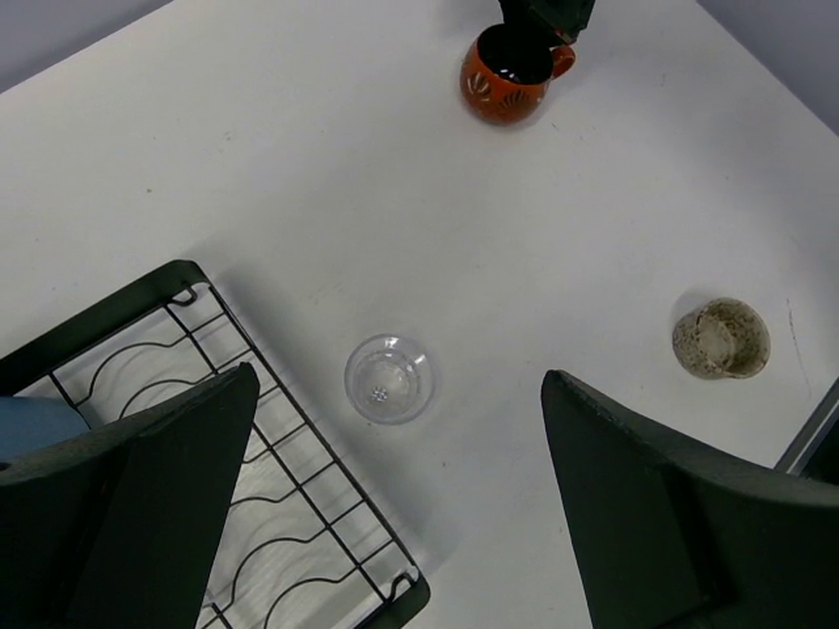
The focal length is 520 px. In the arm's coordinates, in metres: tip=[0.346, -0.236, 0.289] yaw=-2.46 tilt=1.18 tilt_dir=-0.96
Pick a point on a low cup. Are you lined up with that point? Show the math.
Low cup: pixel (719, 338)
Going straight down, the gripper lands at: (353, 437)
Error right in the image ~ 0.336 m
Error up in the image ~ 0.097 m
Image right, in the arm's axes = (cos(yaw), sin(yaw)) = (cos(-2.46), sin(-2.46)) = (-0.777, -0.630)
Image up, in the arm's axes = (-sin(yaw), cos(yaw)) = (0.630, -0.777)
Move = error right * image right + error up * image up = 0.336 * (-0.777, -0.630) + 0.097 * (0.630, -0.777) = (-0.200, -0.287) m
Goal = tip + move = (0.346, -0.236) + (-0.200, -0.287) = (0.146, -0.523) m
Distance to move = sqrt((-0.200)**2 + (-0.287)**2) = 0.350 m
Lined up (within 0.02 m)? 0.350 >= 0.02, so no
